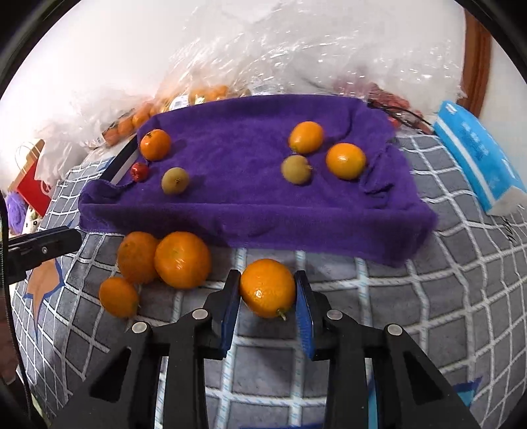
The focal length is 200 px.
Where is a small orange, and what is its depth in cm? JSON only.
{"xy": [267, 288], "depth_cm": 9.9}
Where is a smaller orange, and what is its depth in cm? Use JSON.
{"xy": [119, 296], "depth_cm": 11.0}
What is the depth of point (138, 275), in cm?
12.3
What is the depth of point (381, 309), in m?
0.105
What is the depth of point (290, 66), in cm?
22.4
